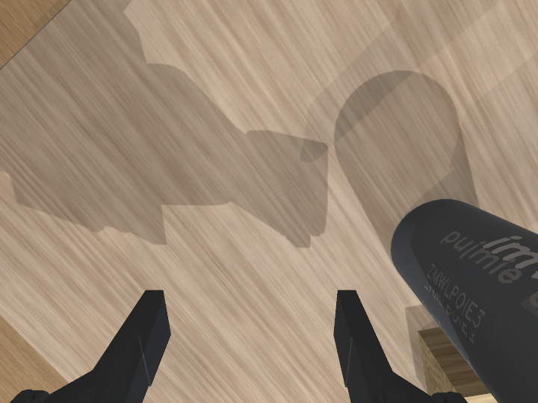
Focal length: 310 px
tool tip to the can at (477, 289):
82 millimetres.
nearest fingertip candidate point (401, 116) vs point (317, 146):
Point (317, 146).
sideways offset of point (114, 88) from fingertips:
74 millimetres to the left.
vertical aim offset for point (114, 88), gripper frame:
85 millimetres up.
